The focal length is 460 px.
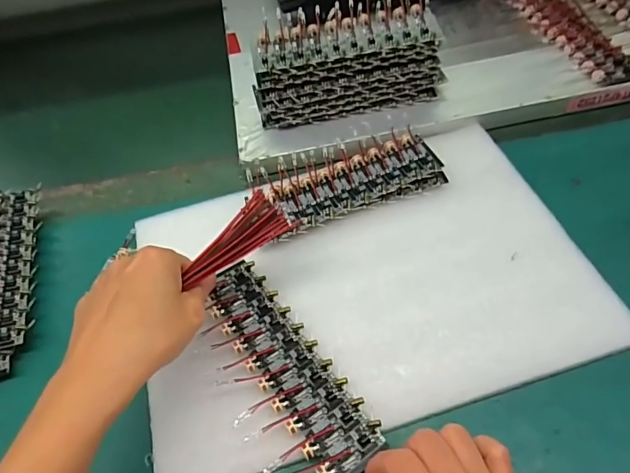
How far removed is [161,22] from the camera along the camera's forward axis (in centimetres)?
63.3

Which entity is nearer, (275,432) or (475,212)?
(275,432)

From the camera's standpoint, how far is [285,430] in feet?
0.880

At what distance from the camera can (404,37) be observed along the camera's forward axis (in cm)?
40.0

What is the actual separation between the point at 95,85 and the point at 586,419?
64.0 cm

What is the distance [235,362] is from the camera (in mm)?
295

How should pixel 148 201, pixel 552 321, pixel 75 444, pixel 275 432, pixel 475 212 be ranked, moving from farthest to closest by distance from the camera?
pixel 148 201 > pixel 475 212 > pixel 552 321 > pixel 275 432 > pixel 75 444

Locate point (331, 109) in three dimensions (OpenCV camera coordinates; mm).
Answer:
(15, -116, 416)

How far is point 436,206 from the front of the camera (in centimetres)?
36.6

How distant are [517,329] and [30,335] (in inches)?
13.51

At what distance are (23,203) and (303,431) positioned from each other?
320 mm

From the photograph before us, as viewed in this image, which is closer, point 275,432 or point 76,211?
point 275,432

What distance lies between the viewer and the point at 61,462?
202 mm

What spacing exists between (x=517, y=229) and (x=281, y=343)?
0.642 feet

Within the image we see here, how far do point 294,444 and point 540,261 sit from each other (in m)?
0.211

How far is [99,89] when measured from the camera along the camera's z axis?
59.8 centimetres

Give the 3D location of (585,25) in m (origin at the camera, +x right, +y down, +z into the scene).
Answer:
(0.275, -0.215, 0.465)

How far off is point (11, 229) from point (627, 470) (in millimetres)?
473

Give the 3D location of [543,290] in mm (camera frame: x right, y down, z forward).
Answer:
(158, 37, 316)

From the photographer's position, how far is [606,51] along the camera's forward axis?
0.437 meters

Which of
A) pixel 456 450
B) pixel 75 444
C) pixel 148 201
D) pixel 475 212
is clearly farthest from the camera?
pixel 148 201

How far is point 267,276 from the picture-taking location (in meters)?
0.336

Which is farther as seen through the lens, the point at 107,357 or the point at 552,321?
the point at 552,321
